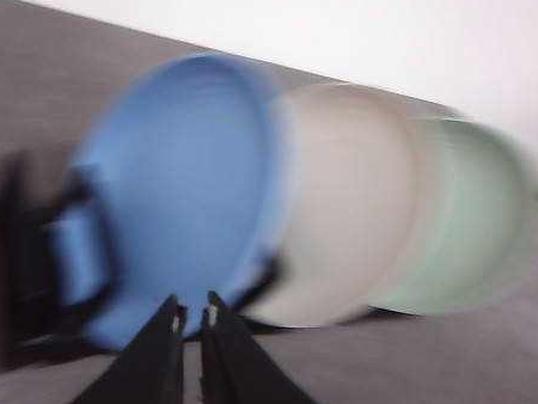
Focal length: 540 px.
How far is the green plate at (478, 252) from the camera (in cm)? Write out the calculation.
Physical size ≈ 18.1 cm
Edges: (443, 312), (497, 134)
Apparent size = √((497 − 443)² + (312 − 134)²) = 186 px
Distance from the camera = focal length × physical size ÷ apparent size = 540 × 18.1 ÷ 186 = 52.5 cm
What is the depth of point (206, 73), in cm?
38.4
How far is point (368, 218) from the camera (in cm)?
43.1
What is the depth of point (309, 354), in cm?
46.1
